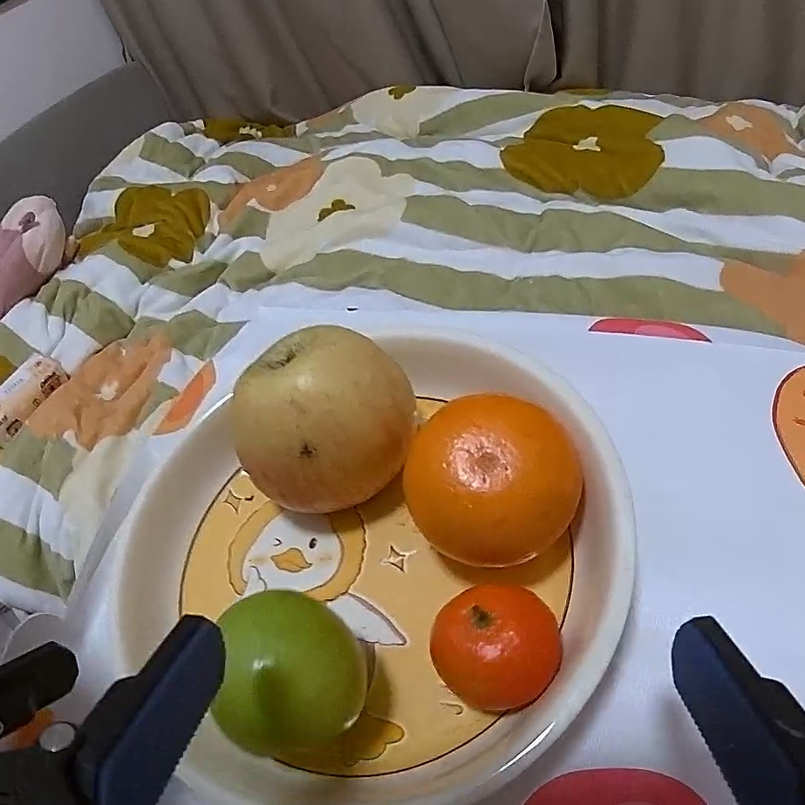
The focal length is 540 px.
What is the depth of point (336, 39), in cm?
92.3
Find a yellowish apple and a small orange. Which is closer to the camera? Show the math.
Yellowish apple: pixel (324, 430), depth ≈ 17.4 cm
Small orange: pixel (494, 644), depth ≈ 14.1 cm
Compare the depths: 14.1 < 17.4
Closer to the camera: small orange
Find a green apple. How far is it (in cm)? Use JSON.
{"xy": [290, 685], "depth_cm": 13.2}
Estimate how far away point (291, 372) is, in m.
0.18
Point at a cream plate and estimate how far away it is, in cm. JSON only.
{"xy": [608, 501], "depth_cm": 16.2}
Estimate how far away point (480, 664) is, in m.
0.14
